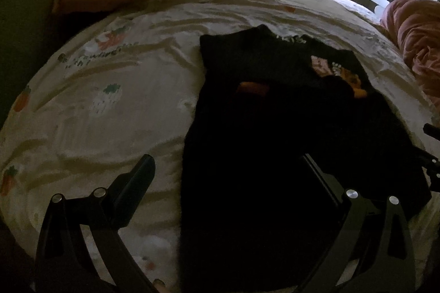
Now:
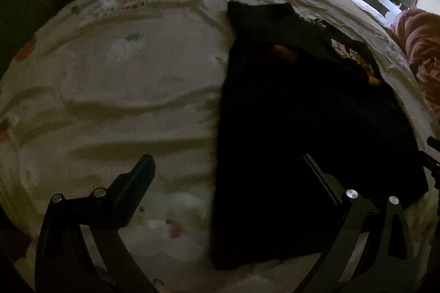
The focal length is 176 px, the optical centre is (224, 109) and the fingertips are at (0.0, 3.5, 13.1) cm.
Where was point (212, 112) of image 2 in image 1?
[178, 164]
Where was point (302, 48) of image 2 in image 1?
[275, 78]
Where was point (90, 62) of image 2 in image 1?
[76, 116]
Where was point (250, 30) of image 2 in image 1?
[220, 65]
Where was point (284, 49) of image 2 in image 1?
[253, 84]
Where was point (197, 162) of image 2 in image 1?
[165, 210]
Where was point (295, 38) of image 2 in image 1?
[268, 67]
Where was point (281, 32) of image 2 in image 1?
[253, 63]
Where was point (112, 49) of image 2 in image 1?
[94, 102]
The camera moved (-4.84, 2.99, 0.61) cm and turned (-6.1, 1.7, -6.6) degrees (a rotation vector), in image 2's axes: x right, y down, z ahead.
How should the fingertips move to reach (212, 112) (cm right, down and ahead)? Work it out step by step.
In image 1: (178, 164)
Lens distortion: too large to triangulate
Depth by eye ≈ 17.5 cm
Right of the camera = (x - centre x) × depth / focal length = (212 - 224) × 17.5 / 176 = -1.2 cm
Down from the camera = (y - centre y) × depth / focal length = (112 - 109) × 17.5 / 176 = 0.3 cm
Offset = (right, down, depth) - fingertips = (-1.2, 0.3, 17.5) - (0.0, 3.5, 13.1) = (-1.2, -3.2, 4.4) cm
Between the fingers? no
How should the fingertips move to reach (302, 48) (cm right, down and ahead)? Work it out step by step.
In image 1: (275, 78)
Lens distortion: too large to triangulate
Depth by eye ≈ 24.1 cm
Right of the camera ≈ 12.1 cm
Down from the camera ≈ -9.4 cm
Offset = (right, down, depth) - fingertips = (12.1, -9.4, 24.1) - (0.0, 3.5, 13.1) = (12.1, -12.9, 11.0) cm
Between the fingers? no
